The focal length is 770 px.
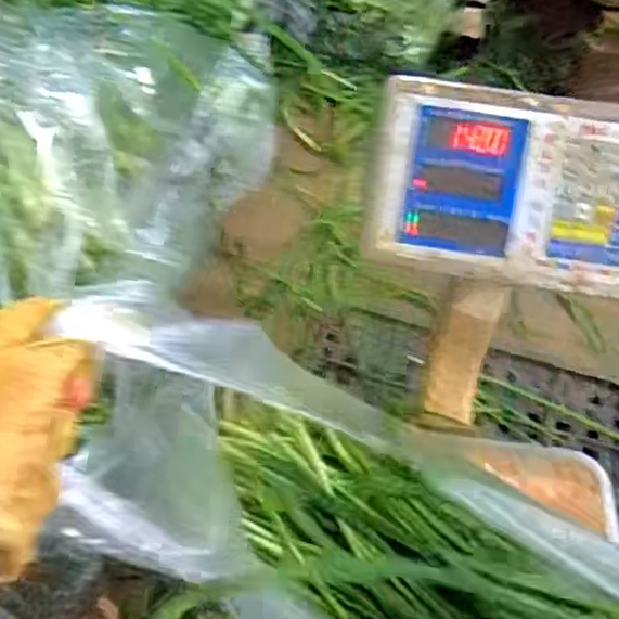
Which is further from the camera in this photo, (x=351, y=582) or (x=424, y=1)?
(x=424, y=1)

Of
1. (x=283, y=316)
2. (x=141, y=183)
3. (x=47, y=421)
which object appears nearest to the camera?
(x=47, y=421)

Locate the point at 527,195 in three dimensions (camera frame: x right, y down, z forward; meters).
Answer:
(0.171, -0.089, 0.603)

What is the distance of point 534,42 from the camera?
152.4 centimetres

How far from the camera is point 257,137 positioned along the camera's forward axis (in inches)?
34.85

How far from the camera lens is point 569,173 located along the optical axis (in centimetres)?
59.8

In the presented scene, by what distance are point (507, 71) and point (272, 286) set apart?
0.79 metres

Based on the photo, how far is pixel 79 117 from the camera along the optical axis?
528 millimetres

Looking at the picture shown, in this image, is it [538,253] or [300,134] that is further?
[300,134]

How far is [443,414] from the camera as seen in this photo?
790 millimetres

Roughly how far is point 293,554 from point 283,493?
3.9cm

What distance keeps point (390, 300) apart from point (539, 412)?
328 millimetres

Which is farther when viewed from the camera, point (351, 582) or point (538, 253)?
point (538, 253)

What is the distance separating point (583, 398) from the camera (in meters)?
0.92

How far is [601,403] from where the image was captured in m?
0.91

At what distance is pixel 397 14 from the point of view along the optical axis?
1.38 meters

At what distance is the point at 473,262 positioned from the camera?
0.62 m

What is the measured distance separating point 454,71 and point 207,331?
126.5 centimetres

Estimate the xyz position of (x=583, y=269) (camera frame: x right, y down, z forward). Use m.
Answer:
(0.218, -0.032, 0.616)

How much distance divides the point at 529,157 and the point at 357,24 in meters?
0.91

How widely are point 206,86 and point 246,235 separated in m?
0.33

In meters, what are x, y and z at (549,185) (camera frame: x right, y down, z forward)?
(0.186, -0.096, 0.597)

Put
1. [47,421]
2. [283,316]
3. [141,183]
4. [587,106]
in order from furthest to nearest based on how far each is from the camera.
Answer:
[283,316]
[141,183]
[587,106]
[47,421]
